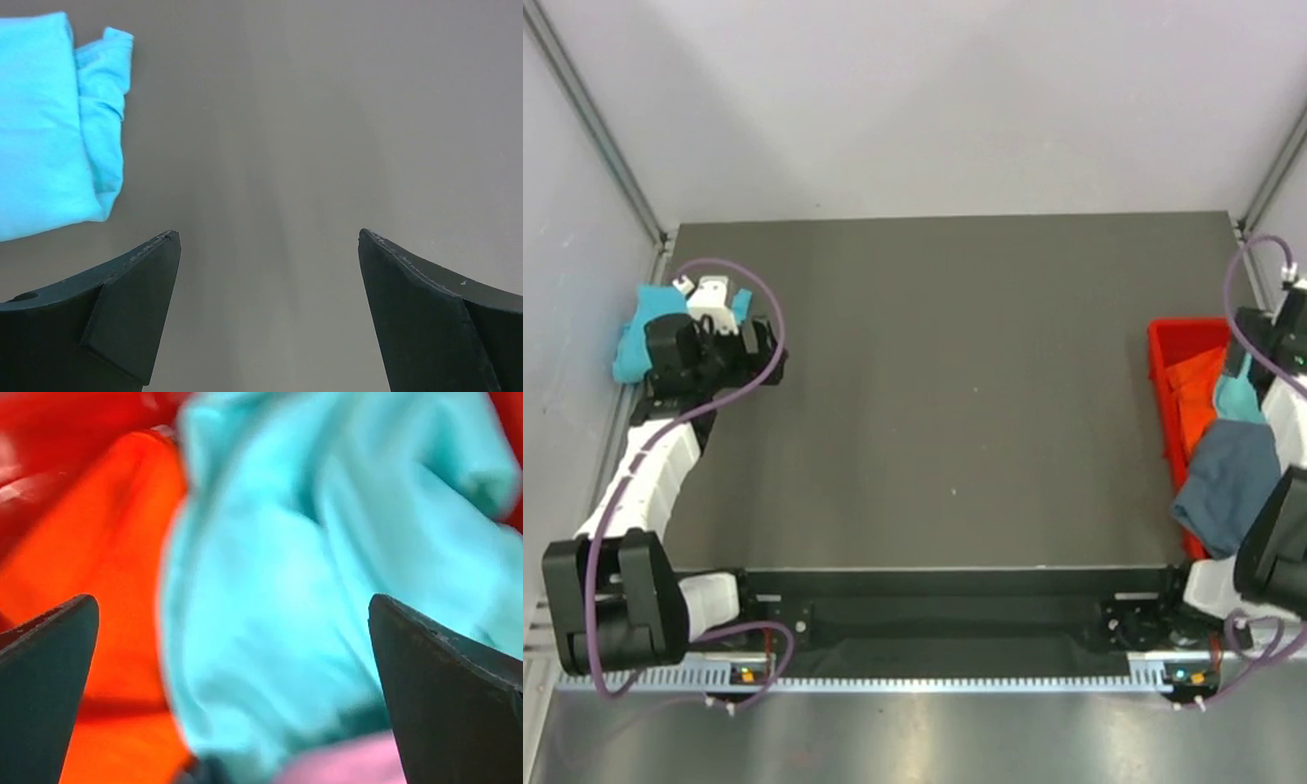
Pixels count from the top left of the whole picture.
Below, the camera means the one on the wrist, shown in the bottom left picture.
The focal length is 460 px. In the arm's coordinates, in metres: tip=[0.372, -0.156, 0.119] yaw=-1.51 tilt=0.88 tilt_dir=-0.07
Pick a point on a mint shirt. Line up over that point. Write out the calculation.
Mint shirt: pixel (336, 525)
Going straight down, the gripper lands at: (213, 584)
Offset right in the image ≈ 0.052 m
Offset up in the image ≈ 0.027 m
Image right, in the arm's axes = (cos(yaw), sin(yaw)) = (cos(-1.51), sin(-1.51)) = (0.061, -0.998)
Image up, in the arm's axes = (-sin(yaw), cos(yaw)) = (0.998, 0.061)
Move = offset right × image right + offset up × image up = 0.052 × (0.061, -0.998) + 0.027 × (0.998, 0.061) = (0.030, -0.050) m
New position = tip + move = (0.372, -0.156) + (0.030, -0.050) = (0.402, -0.206) m
Length of the move = √(0.030² + (-0.050)²) = 0.058 m
Lined up before the move (within 0.02 m)? 0.058 ≥ 0.02, so no
